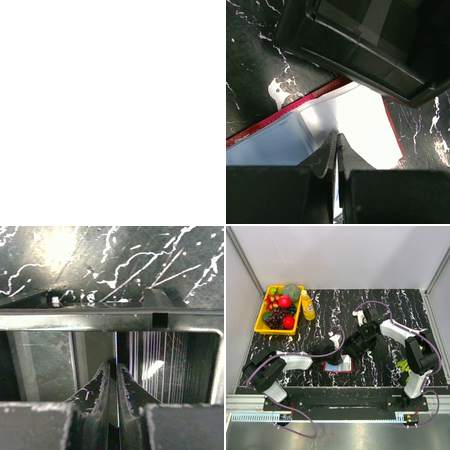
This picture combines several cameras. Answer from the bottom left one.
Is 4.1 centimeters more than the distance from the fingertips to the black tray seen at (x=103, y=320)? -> nope
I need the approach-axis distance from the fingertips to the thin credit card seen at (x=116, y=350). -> 2.6 centimeters
